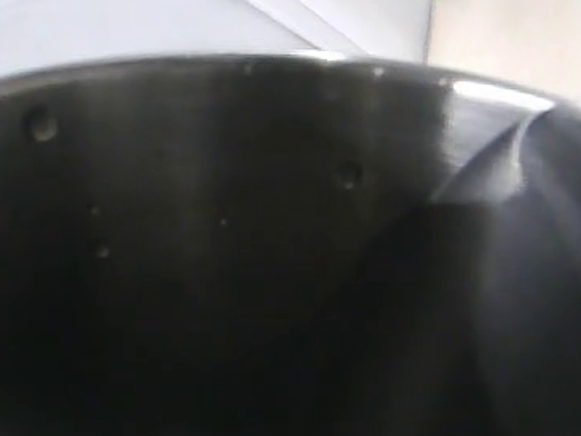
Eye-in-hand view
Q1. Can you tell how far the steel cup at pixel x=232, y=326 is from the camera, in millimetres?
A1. Its depth is about 148 mm.

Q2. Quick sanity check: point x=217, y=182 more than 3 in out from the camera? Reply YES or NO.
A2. YES

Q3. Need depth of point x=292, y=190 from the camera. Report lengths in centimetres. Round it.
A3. It's 14 cm away.

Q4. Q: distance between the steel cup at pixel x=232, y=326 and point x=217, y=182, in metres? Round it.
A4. Roughly 0.03 m in a straight line.

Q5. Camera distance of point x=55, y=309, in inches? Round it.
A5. Around 5 in.

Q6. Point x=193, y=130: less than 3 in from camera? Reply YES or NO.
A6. NO

